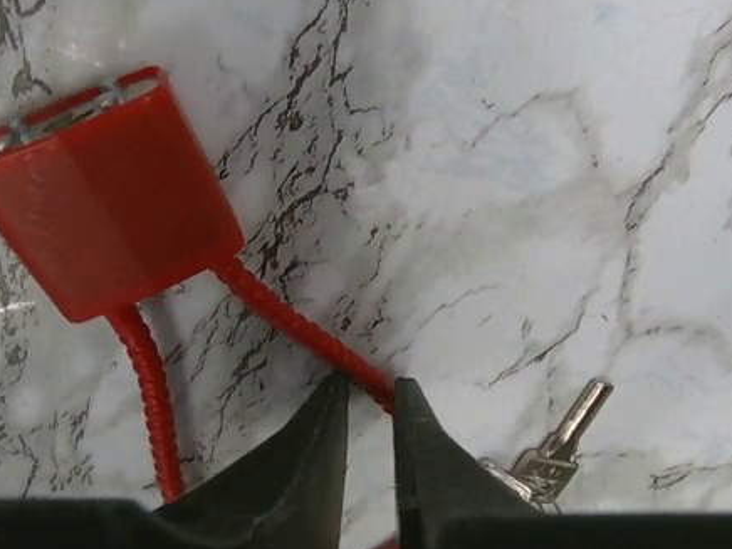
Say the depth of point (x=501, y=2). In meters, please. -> 0.119 meters.
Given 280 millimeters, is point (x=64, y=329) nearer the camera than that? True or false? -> True.
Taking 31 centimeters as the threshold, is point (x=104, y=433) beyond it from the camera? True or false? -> False.
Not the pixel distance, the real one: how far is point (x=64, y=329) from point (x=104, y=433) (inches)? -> 1.1 inches.
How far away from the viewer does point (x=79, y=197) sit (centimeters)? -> 10.2 centimeters.
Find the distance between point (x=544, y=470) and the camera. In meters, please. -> 0.174 meters.
